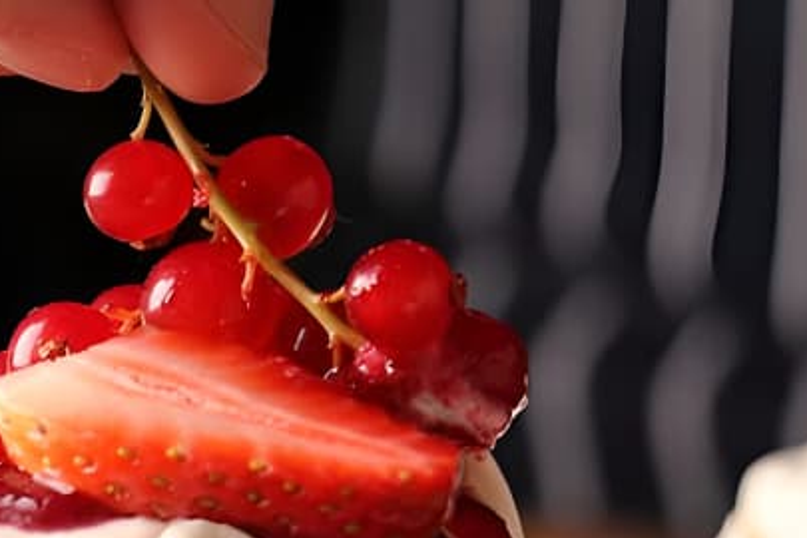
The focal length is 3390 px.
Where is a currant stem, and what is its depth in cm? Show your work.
Pixel: (236, 218)
Endpoints: (134, 54), (353, 347)
Span in pixels = √((353 - 134)² + (347 - 54)²) = 366 px
Real span ≈ 2.7 cm
Depth = focal length · real span / span in pixels = 3390 · 2.7 / 366 = 25.0 cm
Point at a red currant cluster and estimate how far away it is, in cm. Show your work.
Pixel: (266, 297)
Endpoints: (90, 218), (525, 357)
Span in pixels = √((525 - 90)² + (357 - 218)²) = 457 px
Real span ≈ 3.4 cm
Depth = focal length · real span / span in pixels = 3390 · 3.4 / 457 = 25.2 cm
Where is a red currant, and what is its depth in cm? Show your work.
Pixel: (216, 295)
Endpoints: (148, 275), (285, 315)
Span in pixels = √((285 - 148)² + (315 - 275)²) = 143 px
Real span ≈ 1.0 cm
Depth = focal length · real span / span in pixels = 3390 · 1.0 / 143 = 23.7 cm
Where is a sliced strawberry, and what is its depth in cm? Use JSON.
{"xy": [230, 445], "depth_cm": 24.1}
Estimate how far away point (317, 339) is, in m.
0.253
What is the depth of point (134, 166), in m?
0.250
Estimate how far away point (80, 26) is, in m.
0.255
